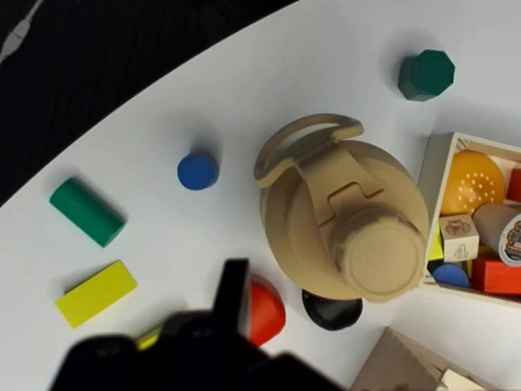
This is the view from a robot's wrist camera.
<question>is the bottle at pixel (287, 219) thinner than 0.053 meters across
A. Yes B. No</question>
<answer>B. No</answer>
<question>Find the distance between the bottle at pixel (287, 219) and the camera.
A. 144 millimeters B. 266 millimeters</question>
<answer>B. 266 millimeters</answer>
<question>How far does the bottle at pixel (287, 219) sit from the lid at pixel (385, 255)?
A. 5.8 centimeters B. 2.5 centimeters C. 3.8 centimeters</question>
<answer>A. 5.8 centimeters</answer>
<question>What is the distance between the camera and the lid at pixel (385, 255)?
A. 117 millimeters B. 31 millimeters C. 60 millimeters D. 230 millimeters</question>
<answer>D. 230 millimeters</answer>
